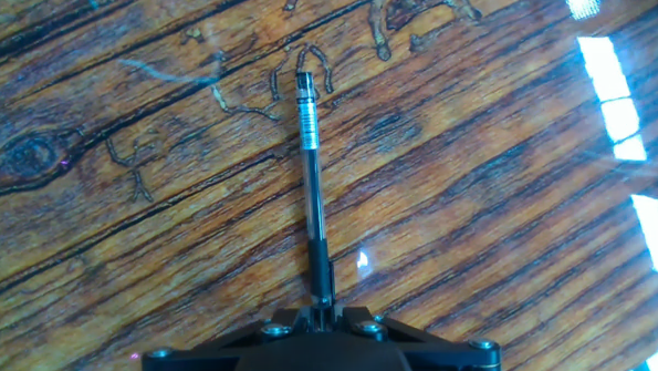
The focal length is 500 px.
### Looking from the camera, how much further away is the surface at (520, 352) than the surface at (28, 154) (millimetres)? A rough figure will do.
around 54 mm

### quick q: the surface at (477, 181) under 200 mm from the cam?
no

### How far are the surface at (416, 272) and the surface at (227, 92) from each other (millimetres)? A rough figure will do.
around 139 mm

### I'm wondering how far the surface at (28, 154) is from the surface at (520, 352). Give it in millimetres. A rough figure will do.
around 281 mm

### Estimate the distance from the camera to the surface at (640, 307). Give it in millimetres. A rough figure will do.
around 298 mm

